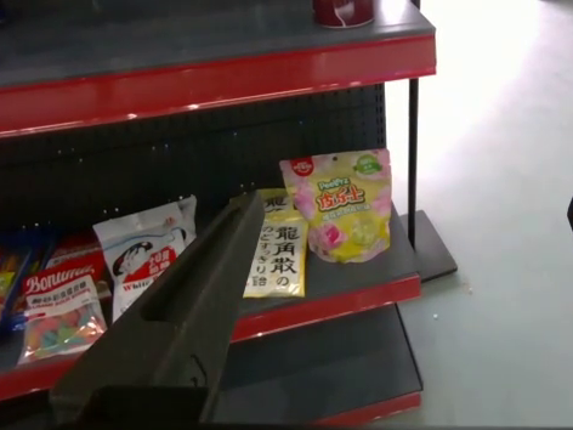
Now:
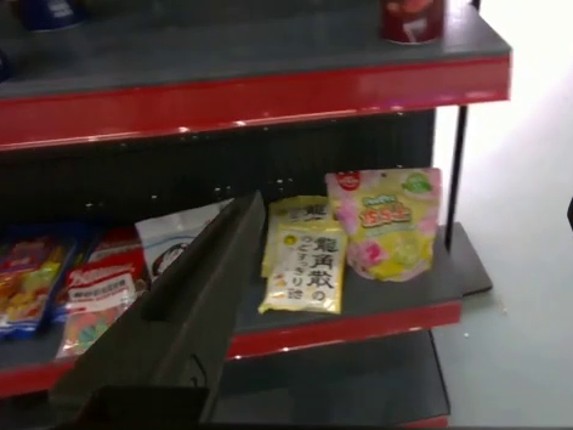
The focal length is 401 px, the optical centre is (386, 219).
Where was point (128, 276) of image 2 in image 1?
[88, 278]
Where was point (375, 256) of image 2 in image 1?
[335, 239]
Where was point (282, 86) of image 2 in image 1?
[223, 70]
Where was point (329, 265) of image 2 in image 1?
[291, 251]
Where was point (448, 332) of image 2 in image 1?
[417, 314]
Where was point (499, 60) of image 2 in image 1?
[424, 38]
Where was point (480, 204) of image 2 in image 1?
[440, 191]
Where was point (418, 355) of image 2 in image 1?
[389, 338]
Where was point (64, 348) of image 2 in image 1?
[26, 354]
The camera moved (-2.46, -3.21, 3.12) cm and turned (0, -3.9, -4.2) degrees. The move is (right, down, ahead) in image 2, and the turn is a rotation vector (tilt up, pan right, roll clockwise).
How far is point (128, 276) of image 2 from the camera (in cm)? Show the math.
Same point in image 1: (88, 278)
Lens distortion: small
Corrected for the turn = (88, 278) rotated by (0, 3.9, 4.2) degrees = (125, 255)
Disparity in y = 255 - 276 = -21 px
Pixels from centre = 255 - 219 = 36 px
Depth = (focal length × move down - pixels from centre × move ahead) / disparity = (401 × (-3.21) - 36 × 3.12) / (-21) = (-1287.21 - 112.32) / (-21) = -1399.53 / (-21) = 66.6 cm
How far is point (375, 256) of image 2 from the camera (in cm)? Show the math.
Same point in image 1: (335, 239)
Lens distortion: small
Corrected for the turn = (335, 239) rotated by (0, 3.9, 4.2) degrees = (361, 236)
Disparity in y = 236 - 256 = -20 px
Pixels from centre = 236 - 219 = 17 px
Depth = (focal length × move down - pixels from centre × move ahead) / disparity = (401 × (-3.21) - 17 × 3.12) / (-20) = (-1287.21 - 53.04) / (-20) = -1340.25 / (-20) = 67.0 cm
